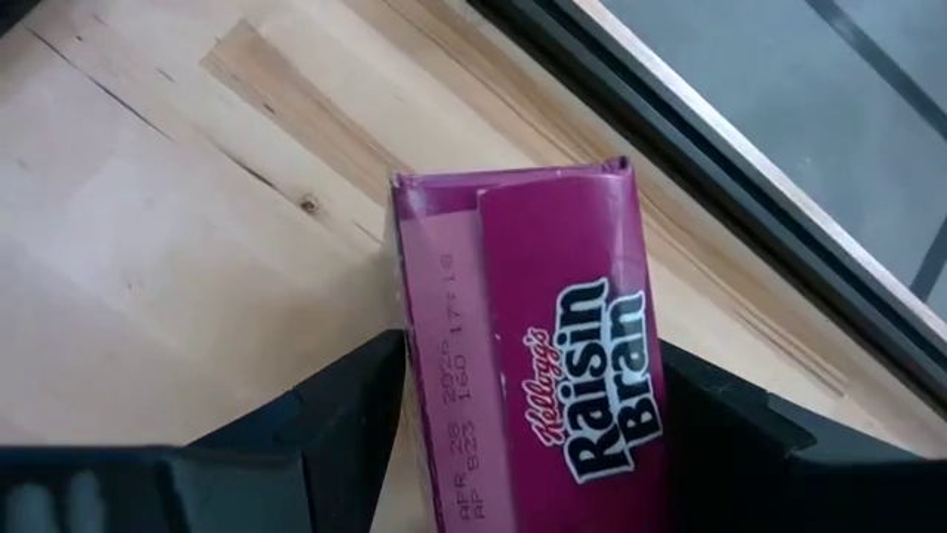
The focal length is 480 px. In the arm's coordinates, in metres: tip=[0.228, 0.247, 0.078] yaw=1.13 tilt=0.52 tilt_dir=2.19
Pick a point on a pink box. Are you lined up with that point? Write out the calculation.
Pink box: pixel (537, 356)
Going straight down, the gripper lands at: (521, 354)
Gap right in the picture ≈ -0.010 m (measured in the arm's xy plane; from this camera angle, the point appears right of the landing spot)
Gap up in the picture ≈ 0.002 m
Picture right, in the arm's axes = (cos(yaw), sin(yaw)) = (cos(1.13), sin(1.13)) = (0.427, 0.904)
Picture up, in the arm's axes = (-sin(yaw), cos(yaw)) = (-0.904, 0.427)
Move = gap right * picture right + gap up * picture up = -0.010 * (0.427, 0.904) + 0.002 * (-0.904, 0.427) = (-0.006, -0.008) m
Goal = tip + move = (0.228, 0.247) + (-0.006, -0.008) = (0.222, 0.239) m
Distance to move = sqrt((-0.006)^2 + (-0.008)^2) = 0.010 m
Lined up (within 0.02 m)? 0.010 < 0.02, so yes
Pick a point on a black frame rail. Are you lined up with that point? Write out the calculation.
Black frame rail: pixel (548, 24)
Going straight down, the gripper lands at: (521, 354)
Gap right in the picture ≈ 0.044 m
Gap up in the picture ≈ 0.137 m
Picture right, in the arm's axes = (cos(yaw), sin(yaw)) = (cos(1.13), sin(1.13)) = (0.427, 0.904)
Picture up, in the arm's axes = (-sin(yaw), cos(yaw)) = (-0.904, 0.427)
Move = gap right * picture right + gap up * picture up = 0.044 * (0.427, 0.904) + 0.137 * (-0.904, 0.427) = (-0.105, 0.098) m
Goal = tip + move = (0.228, 0.247) + (-0.105, 0.098) = (0.123, 0.345) m
Distance to move = sqrt((-0.105)^2 + 0.098^2) = 0.144 m
Lined up (within 0.02 m)? 0.144 >= 0.02, so no
